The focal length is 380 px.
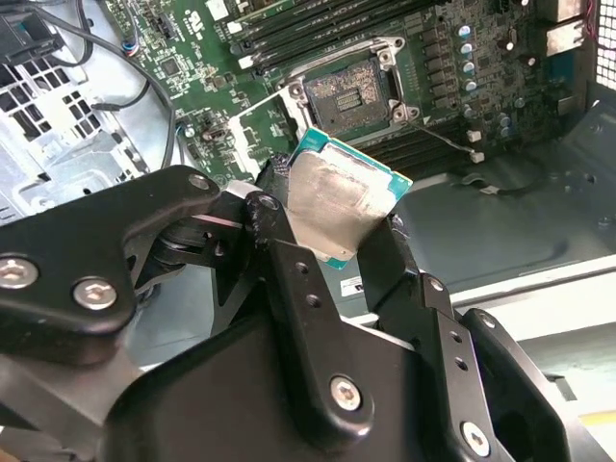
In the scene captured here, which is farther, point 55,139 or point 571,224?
point 55,139

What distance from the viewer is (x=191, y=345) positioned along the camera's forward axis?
276mm

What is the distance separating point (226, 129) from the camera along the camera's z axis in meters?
0.31

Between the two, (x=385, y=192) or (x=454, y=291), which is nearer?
(x=385, y=192)

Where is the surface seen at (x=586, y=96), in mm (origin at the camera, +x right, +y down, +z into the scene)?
(201, -95, 271)

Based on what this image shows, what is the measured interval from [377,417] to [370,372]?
0.41 inches

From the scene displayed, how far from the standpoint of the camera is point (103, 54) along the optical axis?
0.30m

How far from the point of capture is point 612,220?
228 mm

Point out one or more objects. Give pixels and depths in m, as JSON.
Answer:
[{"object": "cpu", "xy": [338, 207], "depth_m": 0.146}]

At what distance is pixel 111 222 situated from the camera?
0.248 feet

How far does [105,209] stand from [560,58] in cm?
32.3

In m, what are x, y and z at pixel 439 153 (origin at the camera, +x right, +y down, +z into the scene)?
(0.115, -0.066, 0.330)

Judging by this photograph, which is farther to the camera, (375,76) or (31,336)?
(375,76)

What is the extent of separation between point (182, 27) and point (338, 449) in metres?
0.30

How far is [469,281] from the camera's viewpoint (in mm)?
240

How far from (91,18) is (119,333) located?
0.31 metres

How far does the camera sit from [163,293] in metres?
0.36

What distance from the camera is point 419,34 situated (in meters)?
0.28
